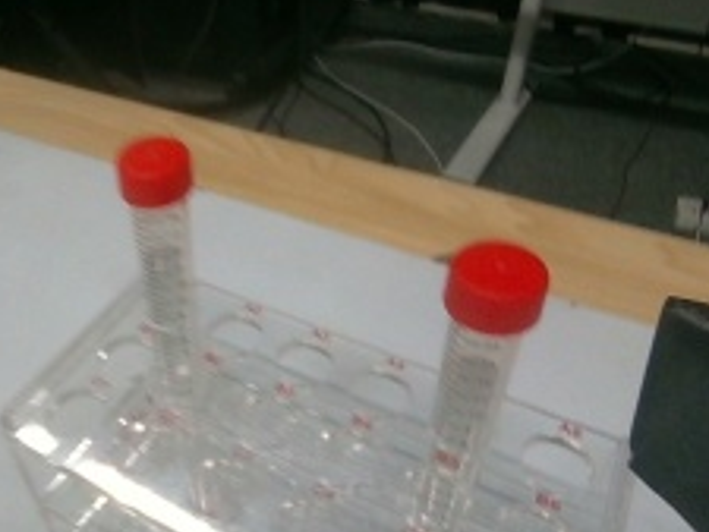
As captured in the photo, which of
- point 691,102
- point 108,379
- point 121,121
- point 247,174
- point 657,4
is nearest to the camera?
point 108,379

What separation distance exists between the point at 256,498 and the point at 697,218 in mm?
1406

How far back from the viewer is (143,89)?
1567 mm

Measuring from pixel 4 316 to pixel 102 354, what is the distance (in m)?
0.137

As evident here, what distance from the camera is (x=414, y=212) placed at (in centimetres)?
41.2

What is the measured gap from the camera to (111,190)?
380 mm

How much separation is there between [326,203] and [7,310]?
19.2 centimetres

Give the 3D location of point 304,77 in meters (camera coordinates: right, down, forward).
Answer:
(-0.139, -0.498, 1.824)

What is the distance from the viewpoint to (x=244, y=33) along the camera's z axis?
5.107ft

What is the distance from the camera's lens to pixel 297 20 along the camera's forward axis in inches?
65.71

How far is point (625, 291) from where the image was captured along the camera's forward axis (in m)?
0.372

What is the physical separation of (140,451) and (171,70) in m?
1.516

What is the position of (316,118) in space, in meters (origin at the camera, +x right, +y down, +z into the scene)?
(-0.097, -0.357, 1.674)

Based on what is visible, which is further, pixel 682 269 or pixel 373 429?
pixel 682 269

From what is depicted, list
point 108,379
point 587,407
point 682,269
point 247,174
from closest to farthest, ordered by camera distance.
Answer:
point 108,379, point 587,407, point 682,269, point 247,174

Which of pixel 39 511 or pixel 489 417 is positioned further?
pixel 39 511

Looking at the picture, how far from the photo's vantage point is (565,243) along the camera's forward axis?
39.6cm

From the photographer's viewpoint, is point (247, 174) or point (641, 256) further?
point (247, 174)

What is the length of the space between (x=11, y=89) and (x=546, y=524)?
0.502 metres

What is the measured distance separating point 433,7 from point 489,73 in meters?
0.407

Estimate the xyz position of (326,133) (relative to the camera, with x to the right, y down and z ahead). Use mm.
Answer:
(-72, -308, 1618)

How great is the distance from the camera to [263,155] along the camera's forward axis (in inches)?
17.67

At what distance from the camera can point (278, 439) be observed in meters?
0.184
